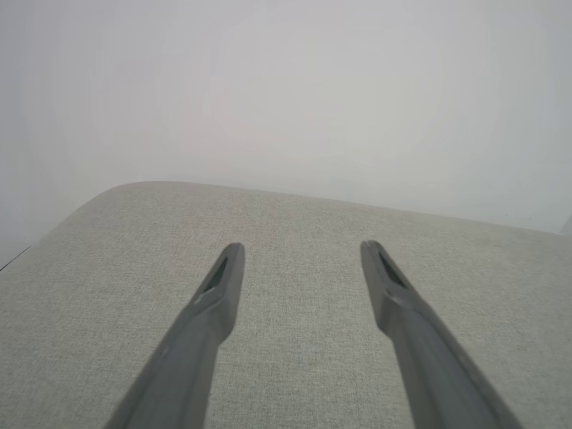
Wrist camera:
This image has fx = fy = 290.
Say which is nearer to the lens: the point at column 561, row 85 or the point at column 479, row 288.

It looks like the point at column 479, row 288 is nearer.

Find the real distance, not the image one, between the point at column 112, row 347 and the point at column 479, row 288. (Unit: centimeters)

Somewhere around 33.3 cm.

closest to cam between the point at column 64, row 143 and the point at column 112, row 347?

The point at column 112, row 347 is the nearer one.

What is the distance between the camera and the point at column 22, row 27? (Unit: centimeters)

It's roughly 43.8 cm from the lens.

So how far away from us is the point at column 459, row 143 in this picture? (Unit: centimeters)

Around 53.7 cm.

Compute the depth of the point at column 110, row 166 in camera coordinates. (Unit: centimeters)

Roughly 55.8 cm.

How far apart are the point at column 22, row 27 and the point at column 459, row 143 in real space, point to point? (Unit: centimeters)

Around 76.2 cm.

